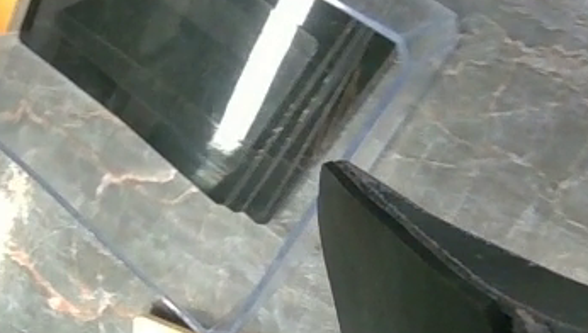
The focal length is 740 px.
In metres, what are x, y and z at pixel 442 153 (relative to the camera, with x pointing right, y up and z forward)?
(0.041, 0.004, 0.225)

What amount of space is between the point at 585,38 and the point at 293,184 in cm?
9.5

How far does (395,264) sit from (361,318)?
0.021 meters

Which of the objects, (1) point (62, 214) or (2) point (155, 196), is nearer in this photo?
(2) point (155, 196)

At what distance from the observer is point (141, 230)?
27.5 centimetres

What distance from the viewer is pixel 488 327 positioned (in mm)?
81

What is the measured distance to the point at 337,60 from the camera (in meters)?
0.228

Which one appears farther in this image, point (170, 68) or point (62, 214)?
point (62, 214)

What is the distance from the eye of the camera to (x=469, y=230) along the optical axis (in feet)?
0.747

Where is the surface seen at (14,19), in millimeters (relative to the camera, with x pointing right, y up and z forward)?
(-110, 58, 273)

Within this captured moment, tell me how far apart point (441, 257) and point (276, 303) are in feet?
0.547

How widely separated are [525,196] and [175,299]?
0.129 m

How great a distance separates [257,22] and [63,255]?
5.17 inches

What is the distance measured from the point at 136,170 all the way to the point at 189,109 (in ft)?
0.113

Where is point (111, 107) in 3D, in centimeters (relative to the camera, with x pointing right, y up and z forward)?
(-6.8, 2.1, 26.6)

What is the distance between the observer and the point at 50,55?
0.271 metres

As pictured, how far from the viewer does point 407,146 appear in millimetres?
228

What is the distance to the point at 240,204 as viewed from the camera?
0.838ft

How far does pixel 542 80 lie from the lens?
20.9 centimetres

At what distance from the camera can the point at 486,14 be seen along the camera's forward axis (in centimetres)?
20.9
